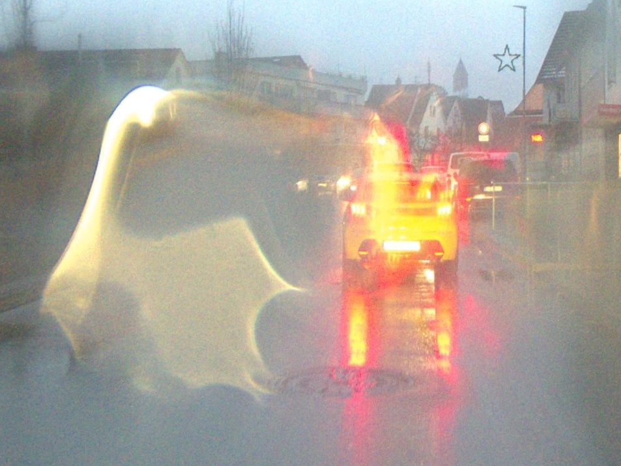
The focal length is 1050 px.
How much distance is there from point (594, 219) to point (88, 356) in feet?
53.5

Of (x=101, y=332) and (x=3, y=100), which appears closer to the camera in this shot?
(x=101, y=332)

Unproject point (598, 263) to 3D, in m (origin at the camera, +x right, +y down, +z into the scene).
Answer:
(4.25, 0.44, 15.25)

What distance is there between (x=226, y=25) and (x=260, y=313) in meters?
34.1

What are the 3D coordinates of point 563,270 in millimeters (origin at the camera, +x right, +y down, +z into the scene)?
(3727, 530, 15251)

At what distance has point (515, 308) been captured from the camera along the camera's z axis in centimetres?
1143

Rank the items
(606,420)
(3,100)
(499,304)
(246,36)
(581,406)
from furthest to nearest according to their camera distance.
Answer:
(246,36) > (3,100) > (499,304) > (581,406) > (606,420)

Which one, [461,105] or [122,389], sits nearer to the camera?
[122,389]

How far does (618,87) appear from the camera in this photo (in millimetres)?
32341

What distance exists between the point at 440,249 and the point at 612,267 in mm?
2741

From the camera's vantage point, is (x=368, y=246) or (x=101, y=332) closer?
(x=101, y=332)

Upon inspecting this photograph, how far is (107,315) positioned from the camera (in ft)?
37.7

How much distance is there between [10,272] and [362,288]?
468 centimetres

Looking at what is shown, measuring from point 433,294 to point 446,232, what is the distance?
2.80 ft

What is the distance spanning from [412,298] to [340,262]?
1106 mm

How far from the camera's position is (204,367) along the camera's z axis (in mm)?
8426

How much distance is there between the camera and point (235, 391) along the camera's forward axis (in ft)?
24.9

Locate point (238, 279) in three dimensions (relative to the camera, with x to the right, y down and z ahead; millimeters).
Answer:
(-989, 609, 15049)

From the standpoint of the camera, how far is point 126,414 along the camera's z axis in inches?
272

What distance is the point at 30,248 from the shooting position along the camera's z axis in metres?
15.2

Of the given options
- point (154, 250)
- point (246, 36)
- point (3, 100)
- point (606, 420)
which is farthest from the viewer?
point (246, 36)

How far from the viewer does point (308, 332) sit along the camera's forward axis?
10.00 m

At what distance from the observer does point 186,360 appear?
29.3 feet
